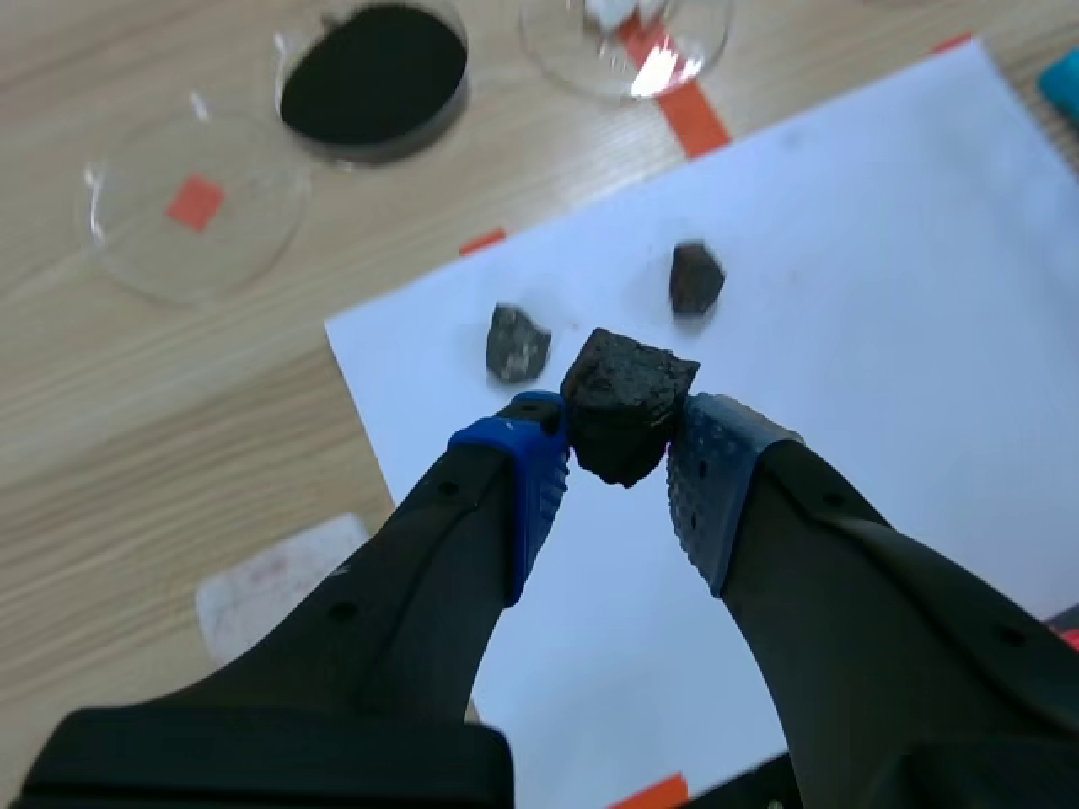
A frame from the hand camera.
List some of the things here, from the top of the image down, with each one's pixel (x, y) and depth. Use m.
clear glass dish: [654, 58], 0.277 m
orange tape: [687, 110], 0.271 m
orange tape: [199, 199], 0.270 m
clear glass dish: [196, 206], 0.270 m
white paper sheet: [901, 253], 0.253 m
blue object: [717, 447], 0.112 m
blue object: [540, 455], 0.115 m
white eraser: [236, 607], 0.220 m

